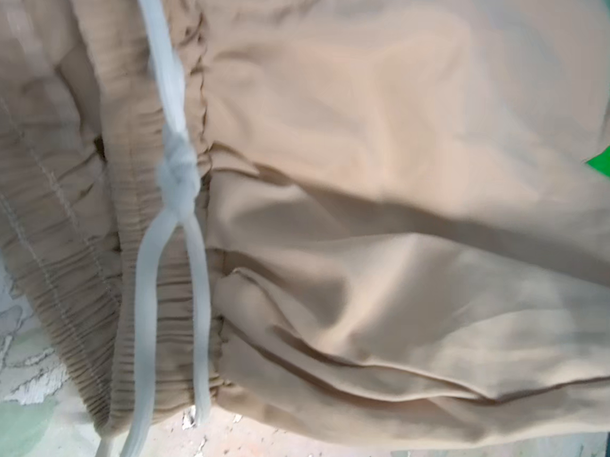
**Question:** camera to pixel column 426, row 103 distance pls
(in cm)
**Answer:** 21.8 centimeters

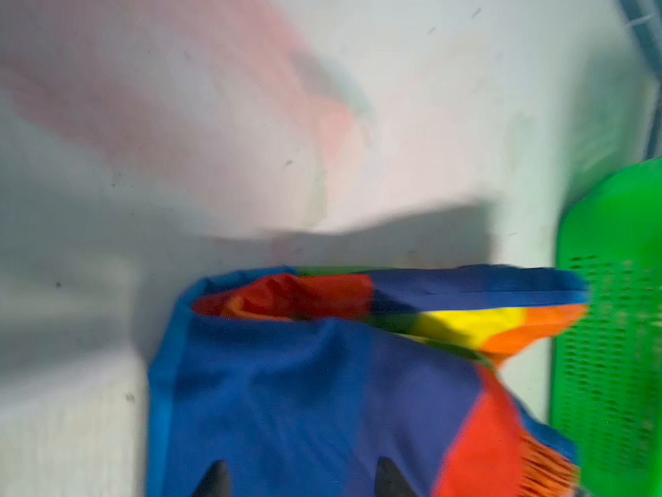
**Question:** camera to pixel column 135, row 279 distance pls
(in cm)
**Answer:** 10.5 centimeters

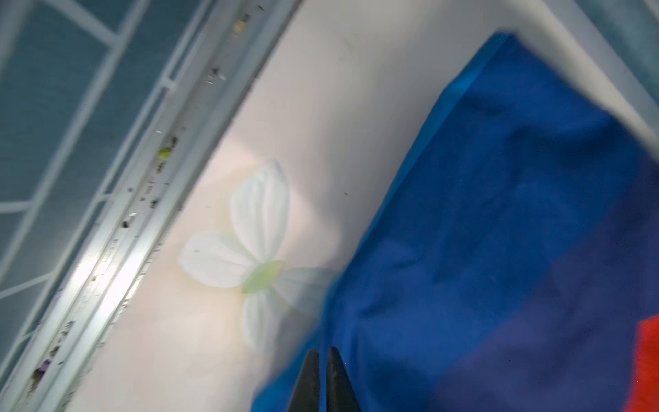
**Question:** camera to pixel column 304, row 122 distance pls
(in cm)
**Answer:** 13.8 centimeters

